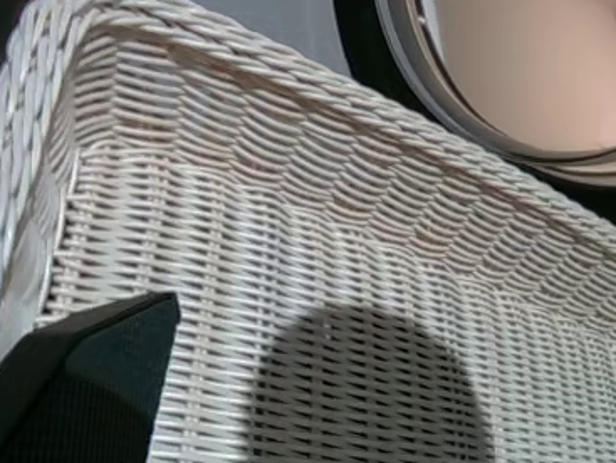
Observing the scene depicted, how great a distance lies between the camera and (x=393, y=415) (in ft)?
0.936

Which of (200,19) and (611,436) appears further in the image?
(611,436)

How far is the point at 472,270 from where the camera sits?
359mm

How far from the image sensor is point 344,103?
28.0cm

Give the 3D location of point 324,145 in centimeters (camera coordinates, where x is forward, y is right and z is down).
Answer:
(29.6, 0.8, -3.8)

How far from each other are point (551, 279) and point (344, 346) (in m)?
0.151

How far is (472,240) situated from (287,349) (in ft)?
0.418

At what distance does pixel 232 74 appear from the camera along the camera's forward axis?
268 mm

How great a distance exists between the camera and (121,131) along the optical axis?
279 millimetres

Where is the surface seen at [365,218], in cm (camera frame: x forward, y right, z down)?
(32.8, 2.9, -0.6)

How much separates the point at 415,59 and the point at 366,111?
17.6 cm

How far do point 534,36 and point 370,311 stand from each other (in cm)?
22.2

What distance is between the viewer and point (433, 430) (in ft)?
0.960

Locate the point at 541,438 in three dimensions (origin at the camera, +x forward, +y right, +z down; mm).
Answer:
(326, 120, 107)

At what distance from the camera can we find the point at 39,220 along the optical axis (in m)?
0.232

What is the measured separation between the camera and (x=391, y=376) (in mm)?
295

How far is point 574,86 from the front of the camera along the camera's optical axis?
395mm

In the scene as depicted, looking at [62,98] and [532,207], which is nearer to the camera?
[62,98]

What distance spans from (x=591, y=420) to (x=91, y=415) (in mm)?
336

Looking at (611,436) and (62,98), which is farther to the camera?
(611,436)

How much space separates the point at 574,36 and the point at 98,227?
0.975 ft
